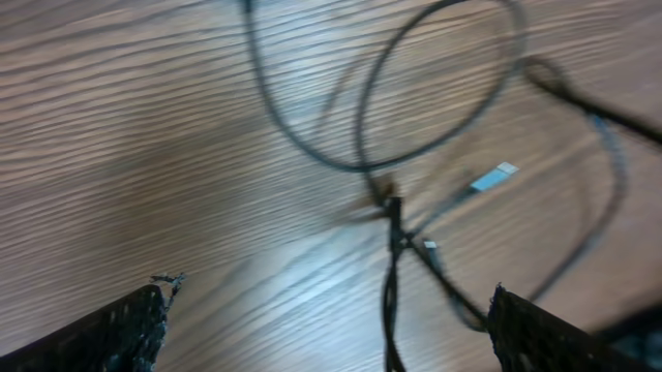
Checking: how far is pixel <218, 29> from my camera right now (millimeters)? 191 millimeters from the camera.
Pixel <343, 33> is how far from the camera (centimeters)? It's 20.7 centimeters away.
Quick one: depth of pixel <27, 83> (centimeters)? 17.8 centimeters or so.
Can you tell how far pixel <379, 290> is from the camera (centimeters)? About 26.4 centimeters from the camera.
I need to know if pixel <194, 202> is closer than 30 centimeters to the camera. yes
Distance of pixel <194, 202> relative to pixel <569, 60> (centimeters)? Roughly 28.4 centimeters in a straight line.
